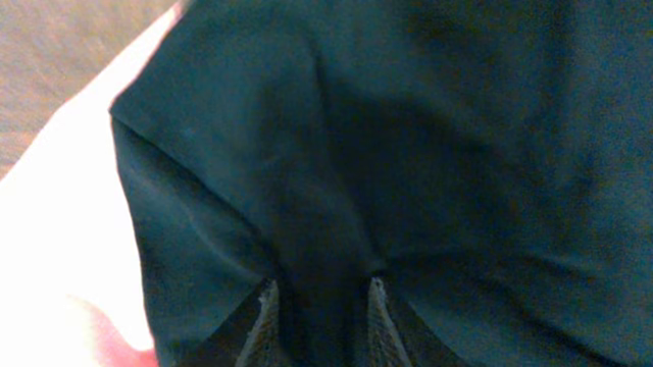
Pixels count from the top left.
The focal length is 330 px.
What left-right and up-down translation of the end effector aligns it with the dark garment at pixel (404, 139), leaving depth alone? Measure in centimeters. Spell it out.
Right: three centimetres / up: three centimetres.
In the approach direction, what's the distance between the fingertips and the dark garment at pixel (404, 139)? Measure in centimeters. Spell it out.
Five centimetres.
